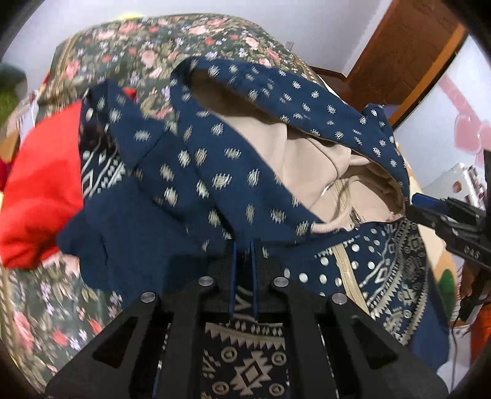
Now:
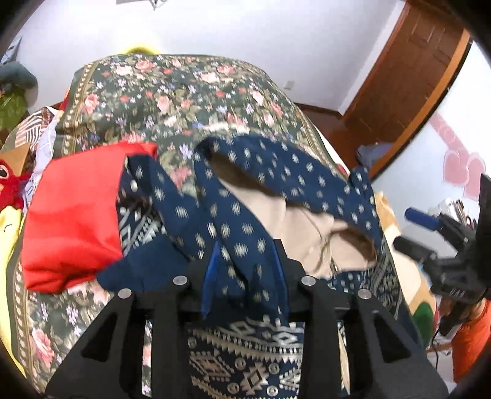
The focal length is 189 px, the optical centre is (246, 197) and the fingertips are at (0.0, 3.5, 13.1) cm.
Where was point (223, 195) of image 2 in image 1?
[201, 115]
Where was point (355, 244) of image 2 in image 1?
[377, 191]
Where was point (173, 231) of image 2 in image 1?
[130, 162]
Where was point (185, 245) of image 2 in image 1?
[144, 178]
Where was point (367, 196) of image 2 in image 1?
[386, 133]
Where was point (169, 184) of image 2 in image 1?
[132, 108]
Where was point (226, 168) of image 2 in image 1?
[210, 90]
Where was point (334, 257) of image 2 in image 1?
[354, 203]
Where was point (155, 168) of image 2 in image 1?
[116, 91]
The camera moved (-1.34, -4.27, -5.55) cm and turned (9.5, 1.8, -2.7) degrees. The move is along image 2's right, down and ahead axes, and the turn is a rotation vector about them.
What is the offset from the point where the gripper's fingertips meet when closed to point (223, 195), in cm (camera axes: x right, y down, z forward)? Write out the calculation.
Match in image 1: (201, 115)
Lens distortion: too large to triangulate
Depth ≈ 20.6 cm
Right of the camera = (x - centre x) · depth / focal length = (223 - 246) · 20.6 / 189 = -2.5 cm
Down from the camera = (y - centre y) · depth / focal length = (195 - 197) · 20.6 / 189 = -0.2 cm
Offset = (right, down, depth) - fingertips = (-2.5, -0.2, 20.6) - (0.0, 3.5, 13.1) = (-2.5, -3.7, 7.5) cm
If I closed now, would that point be between the fingertips? no
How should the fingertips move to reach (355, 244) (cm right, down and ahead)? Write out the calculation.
Match in image 1: (377, 191)
Lens distortion: too large to triangulate
Depth ≈ 25.6 cm
Right of the camera ≈ 17.3 cm
Down from the camera ≈ 7.4 cm
Offset = (right, down, depth) - fingertips = (17.3, 7.4, 25.6) - (0.0, 3.5, 13.1) = (17.3, 3.9, 12.5) cm
If I closed now, would that point be between the fingertips? no
